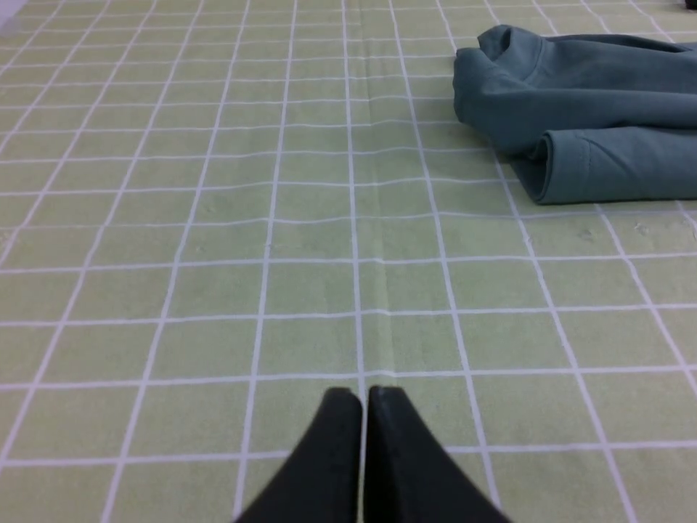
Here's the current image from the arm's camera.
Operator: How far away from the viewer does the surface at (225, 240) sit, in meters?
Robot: Roughly 0.368 m.
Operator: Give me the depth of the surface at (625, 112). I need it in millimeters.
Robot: I'd say 387 mm.
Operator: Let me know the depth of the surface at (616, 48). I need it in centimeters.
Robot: Somewhere near 45.7 cm.
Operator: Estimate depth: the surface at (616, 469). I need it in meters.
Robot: Roughly 0.253 m from the viewpoint.
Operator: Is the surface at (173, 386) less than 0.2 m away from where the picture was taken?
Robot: No
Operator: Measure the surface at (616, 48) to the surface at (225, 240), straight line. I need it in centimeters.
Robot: That's roughly 30.1 cm.
